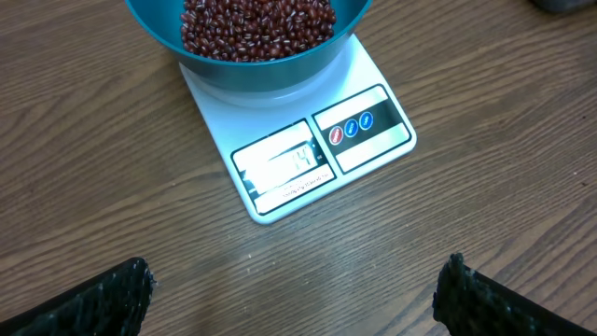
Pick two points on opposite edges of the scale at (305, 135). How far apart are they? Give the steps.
Physical size ≈ 15.1 cm
Edges: (218, 148), (377, 68)
Size in the image = √((377 - 218)² + (148 - 68)²) = 178 px
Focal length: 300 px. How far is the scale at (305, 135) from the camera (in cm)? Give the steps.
Depth = focal length × physical size / size in the image = 300 × 15.1 / 178 = 25.4 cm
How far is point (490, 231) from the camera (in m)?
0.246
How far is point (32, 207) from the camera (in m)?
0.248
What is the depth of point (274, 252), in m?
0.240
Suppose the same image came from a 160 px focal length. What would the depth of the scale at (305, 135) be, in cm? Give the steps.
Depth = focal length × physical size / size in the image = 160 × 15.1 / 178 = 13.6 cm
